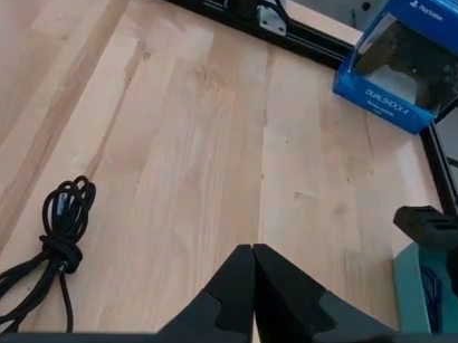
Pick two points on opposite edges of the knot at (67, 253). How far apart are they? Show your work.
True size ~ 3.5 cm
Opposite edges: (47, 235), (79, 265)
Apparent size = sqrt((79 - 47)**2 + (265 - 235)**2) = 44 px
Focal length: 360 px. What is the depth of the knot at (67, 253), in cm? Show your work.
Distance from the camera = focal length * true size / apparent size = 360 * 3.5 / 44 = 28.6 cm
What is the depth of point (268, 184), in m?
0.444
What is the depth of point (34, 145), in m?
0.364
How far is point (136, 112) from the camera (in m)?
0.434
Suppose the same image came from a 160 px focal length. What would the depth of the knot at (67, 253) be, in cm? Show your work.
Distance from the camera = focal length * true size / apparent size = 160 * 3.5 / 44 = 12.7 cm
